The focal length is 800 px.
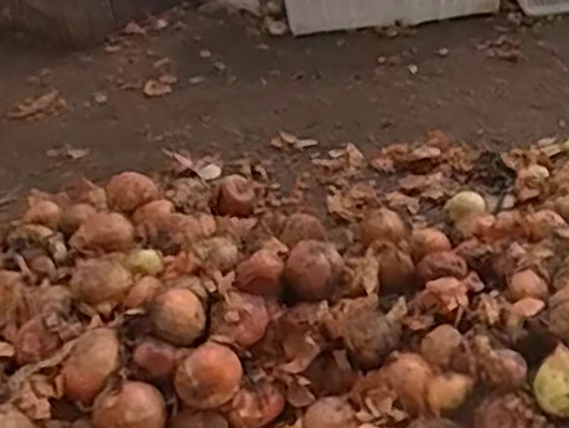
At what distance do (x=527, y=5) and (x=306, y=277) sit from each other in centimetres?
181.6

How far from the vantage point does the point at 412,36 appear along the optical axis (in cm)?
257.5

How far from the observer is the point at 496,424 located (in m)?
0.991

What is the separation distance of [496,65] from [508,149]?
58.2 cm

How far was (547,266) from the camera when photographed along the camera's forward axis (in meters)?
1.188

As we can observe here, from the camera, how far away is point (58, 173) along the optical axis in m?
2.040

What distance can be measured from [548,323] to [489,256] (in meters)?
0.323

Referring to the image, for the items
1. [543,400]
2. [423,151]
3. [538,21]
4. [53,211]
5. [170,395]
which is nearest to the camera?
[543,400]

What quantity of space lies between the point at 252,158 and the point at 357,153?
26.2 centimetres

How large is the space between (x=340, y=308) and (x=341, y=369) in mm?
93

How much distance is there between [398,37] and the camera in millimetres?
2565

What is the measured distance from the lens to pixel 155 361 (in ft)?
3.484

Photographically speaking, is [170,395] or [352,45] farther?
[352,45]

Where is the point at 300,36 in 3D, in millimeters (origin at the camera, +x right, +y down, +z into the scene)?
(59, -608, 2765)

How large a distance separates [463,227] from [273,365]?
0.497 meters

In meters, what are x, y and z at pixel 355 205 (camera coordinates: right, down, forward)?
(0.143, -0.017, 1.604)

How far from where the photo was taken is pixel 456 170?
1685 millimetres

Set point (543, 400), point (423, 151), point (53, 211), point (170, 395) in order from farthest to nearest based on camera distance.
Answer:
point (423, 151)
point (53, 211)
point (170, 395)
point (543, 400)

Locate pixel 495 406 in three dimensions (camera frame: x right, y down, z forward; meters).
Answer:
(0.266, 0.243, 0.993)

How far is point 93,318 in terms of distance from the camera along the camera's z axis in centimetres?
114.7

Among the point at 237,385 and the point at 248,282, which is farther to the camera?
the point at 248,282

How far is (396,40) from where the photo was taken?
2.542 meters

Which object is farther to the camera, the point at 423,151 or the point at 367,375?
the point at 423,151
